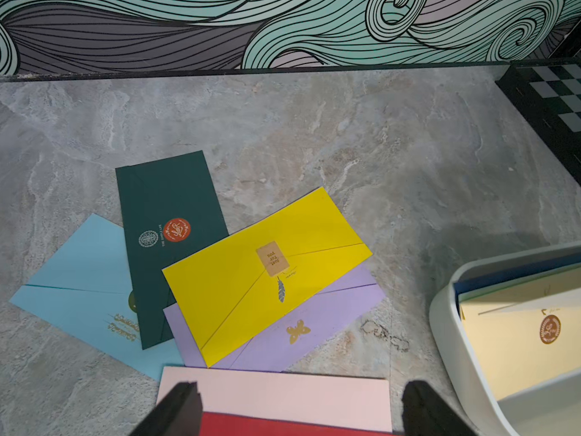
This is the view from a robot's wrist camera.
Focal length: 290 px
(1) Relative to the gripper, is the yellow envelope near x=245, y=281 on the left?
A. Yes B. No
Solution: A
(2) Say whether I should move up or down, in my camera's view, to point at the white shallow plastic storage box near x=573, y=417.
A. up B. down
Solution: B
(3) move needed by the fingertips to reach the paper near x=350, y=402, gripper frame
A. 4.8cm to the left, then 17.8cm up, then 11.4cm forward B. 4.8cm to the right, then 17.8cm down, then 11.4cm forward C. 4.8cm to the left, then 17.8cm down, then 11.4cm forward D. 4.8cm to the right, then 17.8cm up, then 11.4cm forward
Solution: B
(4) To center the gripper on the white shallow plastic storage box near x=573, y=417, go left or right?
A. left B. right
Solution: B
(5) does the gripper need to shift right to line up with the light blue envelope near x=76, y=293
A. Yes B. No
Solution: B
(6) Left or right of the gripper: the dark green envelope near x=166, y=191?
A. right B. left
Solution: B
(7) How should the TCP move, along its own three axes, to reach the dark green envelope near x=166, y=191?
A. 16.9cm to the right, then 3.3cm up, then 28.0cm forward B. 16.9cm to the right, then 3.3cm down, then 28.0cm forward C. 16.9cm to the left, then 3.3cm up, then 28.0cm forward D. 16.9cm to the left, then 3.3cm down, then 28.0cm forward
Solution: D
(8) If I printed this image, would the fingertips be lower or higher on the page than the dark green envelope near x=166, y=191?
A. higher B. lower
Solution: B
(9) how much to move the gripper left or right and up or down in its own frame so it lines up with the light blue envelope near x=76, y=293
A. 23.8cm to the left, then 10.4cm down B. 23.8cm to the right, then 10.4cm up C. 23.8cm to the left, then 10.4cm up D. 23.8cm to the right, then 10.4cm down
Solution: A
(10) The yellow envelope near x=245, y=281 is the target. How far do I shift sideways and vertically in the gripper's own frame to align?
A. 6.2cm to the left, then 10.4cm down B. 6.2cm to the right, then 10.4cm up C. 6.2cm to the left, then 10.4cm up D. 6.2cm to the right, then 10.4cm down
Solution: A
